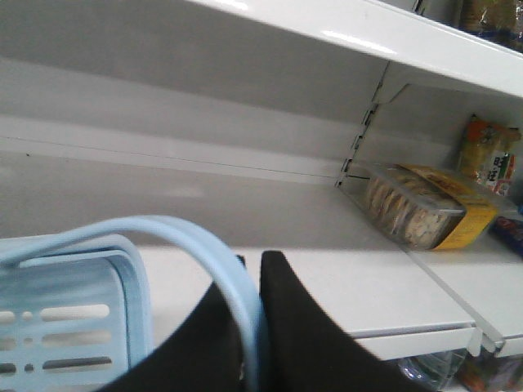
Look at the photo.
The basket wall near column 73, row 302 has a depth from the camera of 31.2 cm.
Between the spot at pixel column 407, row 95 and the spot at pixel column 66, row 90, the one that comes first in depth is the spot at pixel column 66, row 90.
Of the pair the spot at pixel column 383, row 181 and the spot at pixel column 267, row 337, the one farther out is the spot at pixel column 383, row 181.
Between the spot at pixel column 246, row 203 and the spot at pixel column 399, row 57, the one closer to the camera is the spot at pixel column 399, row 57.
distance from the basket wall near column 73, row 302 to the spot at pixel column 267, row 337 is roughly 26.6 cm
